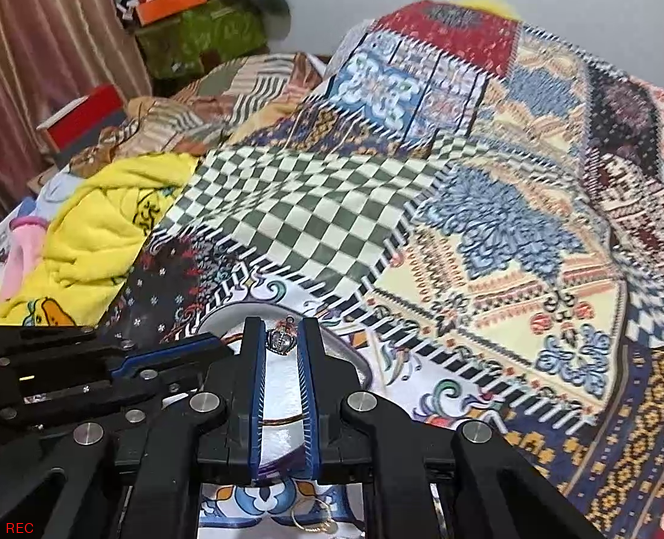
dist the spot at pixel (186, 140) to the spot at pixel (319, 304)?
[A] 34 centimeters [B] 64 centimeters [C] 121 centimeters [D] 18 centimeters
B
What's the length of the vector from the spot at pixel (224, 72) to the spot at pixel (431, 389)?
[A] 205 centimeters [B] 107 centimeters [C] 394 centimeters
B
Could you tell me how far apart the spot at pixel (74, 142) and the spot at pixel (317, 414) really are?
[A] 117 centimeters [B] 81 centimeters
A
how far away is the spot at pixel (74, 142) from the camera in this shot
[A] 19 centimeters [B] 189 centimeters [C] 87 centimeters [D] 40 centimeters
C
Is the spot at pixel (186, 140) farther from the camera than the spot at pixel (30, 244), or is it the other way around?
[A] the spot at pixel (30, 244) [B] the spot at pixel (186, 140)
B
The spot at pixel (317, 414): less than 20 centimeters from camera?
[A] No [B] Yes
B
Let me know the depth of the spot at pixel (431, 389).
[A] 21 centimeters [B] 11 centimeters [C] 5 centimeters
A
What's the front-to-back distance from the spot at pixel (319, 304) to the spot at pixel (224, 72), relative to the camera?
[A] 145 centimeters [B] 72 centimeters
B
